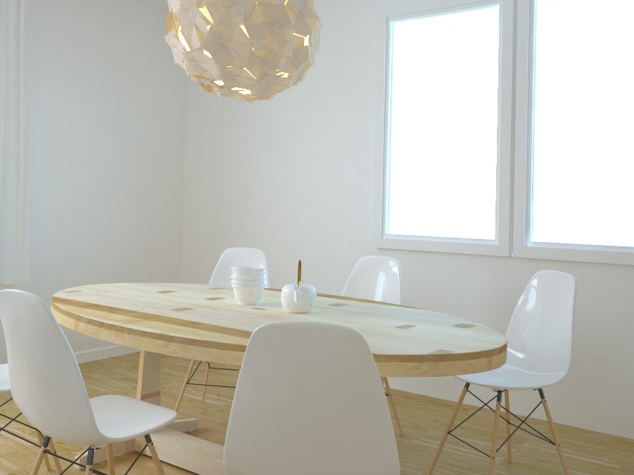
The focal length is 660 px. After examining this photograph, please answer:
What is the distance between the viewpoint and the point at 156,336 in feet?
7.34

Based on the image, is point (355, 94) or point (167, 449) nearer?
point (167, 449)

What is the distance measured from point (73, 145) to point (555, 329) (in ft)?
11.3

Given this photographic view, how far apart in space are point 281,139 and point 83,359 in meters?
2.12

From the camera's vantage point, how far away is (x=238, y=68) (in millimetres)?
2501

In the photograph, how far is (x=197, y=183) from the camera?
17.6 ft

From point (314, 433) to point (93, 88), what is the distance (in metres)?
3.88

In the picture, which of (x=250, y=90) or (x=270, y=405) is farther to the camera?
(x=250, y=90)

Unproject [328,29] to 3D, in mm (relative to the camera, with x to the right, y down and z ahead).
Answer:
(78, -1468, 4558)

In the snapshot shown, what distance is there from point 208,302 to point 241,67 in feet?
3.42

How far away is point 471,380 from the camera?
8.92 ft

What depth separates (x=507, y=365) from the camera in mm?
2978

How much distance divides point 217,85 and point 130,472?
5.54ft

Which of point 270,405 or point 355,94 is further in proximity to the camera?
point 355,94

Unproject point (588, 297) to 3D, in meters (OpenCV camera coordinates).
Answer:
(1.47, 0.32, 3.55)

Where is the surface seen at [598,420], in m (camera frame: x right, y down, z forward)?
(1.50, 0.97, 3.55)

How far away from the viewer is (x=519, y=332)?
119 inches

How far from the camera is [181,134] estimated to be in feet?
17.8

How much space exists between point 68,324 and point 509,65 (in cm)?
270

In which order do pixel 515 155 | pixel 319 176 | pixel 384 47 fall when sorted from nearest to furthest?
pixel 515 155
pixel 384 47
pixel 319 176

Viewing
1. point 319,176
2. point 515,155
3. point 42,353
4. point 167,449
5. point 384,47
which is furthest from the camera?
point 319,176

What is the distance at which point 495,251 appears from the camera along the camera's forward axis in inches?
150

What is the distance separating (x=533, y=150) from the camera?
3.72m
